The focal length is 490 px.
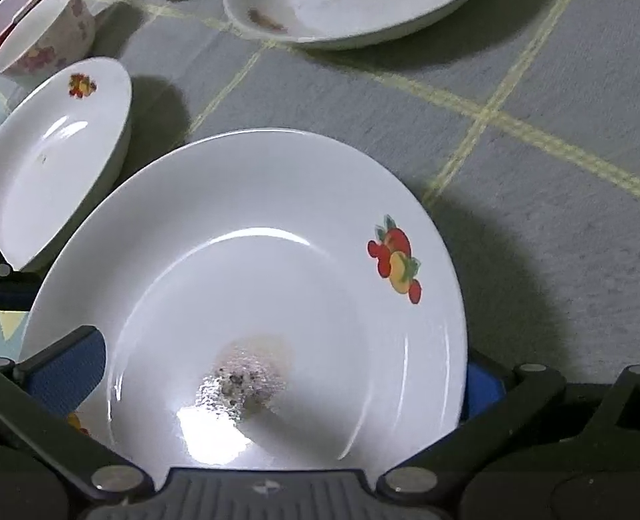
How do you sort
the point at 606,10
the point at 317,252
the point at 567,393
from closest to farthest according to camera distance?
the point at 567,393 < the point at 317,252 < the point at 606,10

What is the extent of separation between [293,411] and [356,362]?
0.026 m

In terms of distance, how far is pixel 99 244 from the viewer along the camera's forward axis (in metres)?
0.189

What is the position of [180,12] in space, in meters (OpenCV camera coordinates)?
(-0.109, -0.198, 0.353)

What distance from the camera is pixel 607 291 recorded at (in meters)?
0.155

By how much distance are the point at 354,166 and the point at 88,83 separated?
26.2 centimetres

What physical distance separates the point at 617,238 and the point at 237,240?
14.4 centimetres

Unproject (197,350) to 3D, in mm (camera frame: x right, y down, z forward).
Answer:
(-44, 34, 177)

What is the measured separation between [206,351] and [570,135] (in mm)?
169

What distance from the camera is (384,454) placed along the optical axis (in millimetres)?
131

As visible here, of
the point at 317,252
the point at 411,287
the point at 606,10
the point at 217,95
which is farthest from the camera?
the point at 217,95

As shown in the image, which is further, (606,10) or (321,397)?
(606,10)

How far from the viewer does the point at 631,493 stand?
0.051 metres

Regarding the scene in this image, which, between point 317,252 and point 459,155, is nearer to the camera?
point 317,252

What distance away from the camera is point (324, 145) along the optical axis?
162 millimetres

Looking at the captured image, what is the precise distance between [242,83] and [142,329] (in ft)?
0.531

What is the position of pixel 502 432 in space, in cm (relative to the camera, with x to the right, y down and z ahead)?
(2.9, 2.7, 7.0)

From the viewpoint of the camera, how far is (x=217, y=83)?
11.40 inches

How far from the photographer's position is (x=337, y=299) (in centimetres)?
16.5

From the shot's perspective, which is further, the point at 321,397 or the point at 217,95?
the point at 217,95

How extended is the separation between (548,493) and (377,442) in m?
0.085

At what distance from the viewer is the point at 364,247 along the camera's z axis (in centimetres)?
15.8

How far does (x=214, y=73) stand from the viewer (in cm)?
29.6
